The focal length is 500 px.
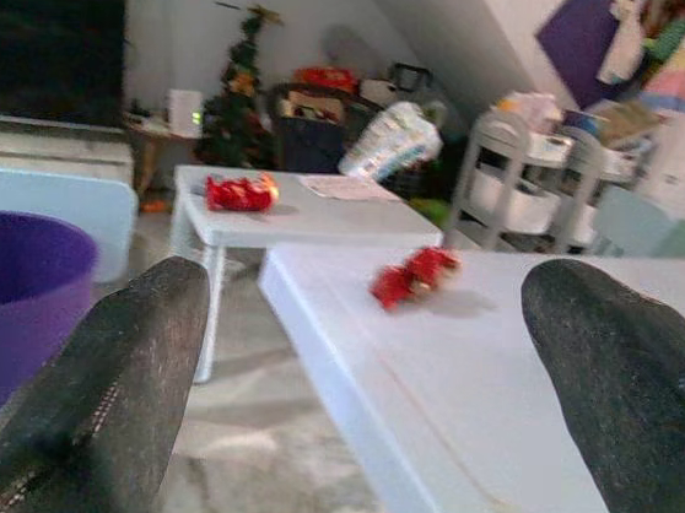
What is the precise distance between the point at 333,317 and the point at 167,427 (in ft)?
1.05

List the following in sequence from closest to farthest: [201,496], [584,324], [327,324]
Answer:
[584,324], [327,324], [201,496]

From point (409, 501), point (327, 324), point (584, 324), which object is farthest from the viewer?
point (327, 324)

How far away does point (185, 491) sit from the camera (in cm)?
100.8

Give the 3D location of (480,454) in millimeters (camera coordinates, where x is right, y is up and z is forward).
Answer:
(82, -117, 300)

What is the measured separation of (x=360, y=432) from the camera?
0.31 metres

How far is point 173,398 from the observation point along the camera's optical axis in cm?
8.1

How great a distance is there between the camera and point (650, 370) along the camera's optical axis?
0.221 ft

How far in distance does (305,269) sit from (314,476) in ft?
2.64

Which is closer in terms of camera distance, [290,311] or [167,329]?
[167,329]

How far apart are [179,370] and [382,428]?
0.23 metres

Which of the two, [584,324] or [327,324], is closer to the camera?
[584,324]

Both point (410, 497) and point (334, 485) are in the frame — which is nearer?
point (410, 497)

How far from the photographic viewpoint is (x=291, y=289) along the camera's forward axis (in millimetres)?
419

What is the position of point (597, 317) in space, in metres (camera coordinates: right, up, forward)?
(0.040, -0.010, 0.080)

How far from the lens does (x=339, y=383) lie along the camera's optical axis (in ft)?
1.10

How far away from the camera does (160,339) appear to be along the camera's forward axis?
0.07 meters

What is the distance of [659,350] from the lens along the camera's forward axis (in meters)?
0.07

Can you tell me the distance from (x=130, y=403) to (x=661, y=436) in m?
0.07

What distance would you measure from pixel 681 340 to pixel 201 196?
1297 mm

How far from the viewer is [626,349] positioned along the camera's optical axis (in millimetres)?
72

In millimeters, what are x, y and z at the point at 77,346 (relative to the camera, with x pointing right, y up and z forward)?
(-35, -12, 64)

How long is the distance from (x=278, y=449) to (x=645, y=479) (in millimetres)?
1172
